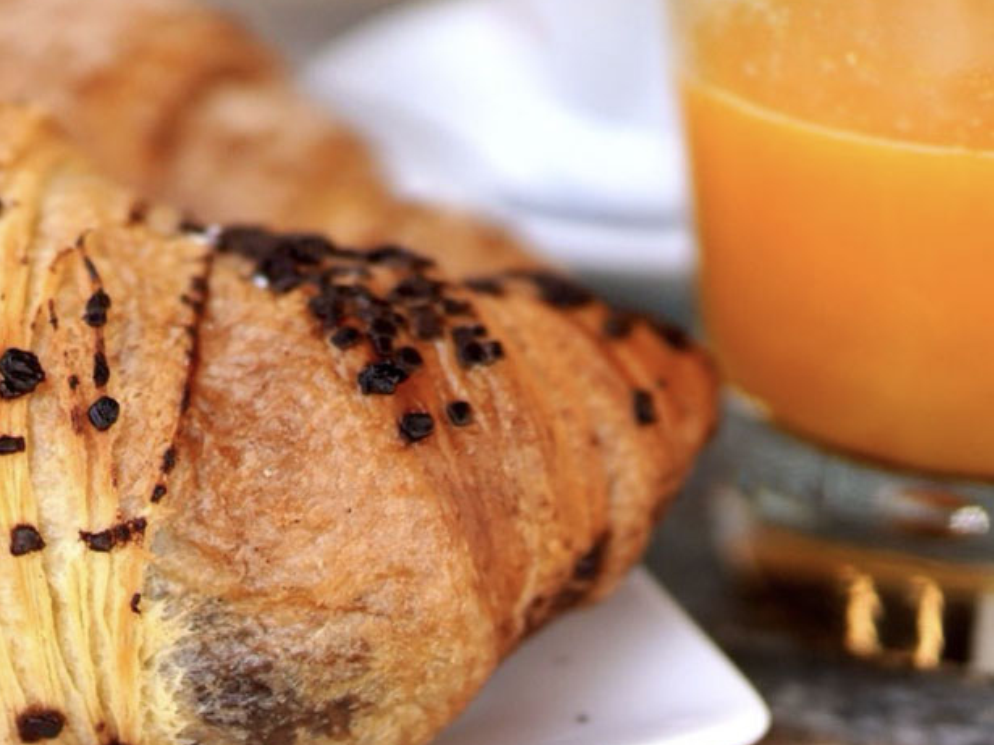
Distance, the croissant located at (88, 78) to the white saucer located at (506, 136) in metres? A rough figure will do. 0.09 m
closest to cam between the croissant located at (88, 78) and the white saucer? The croissant
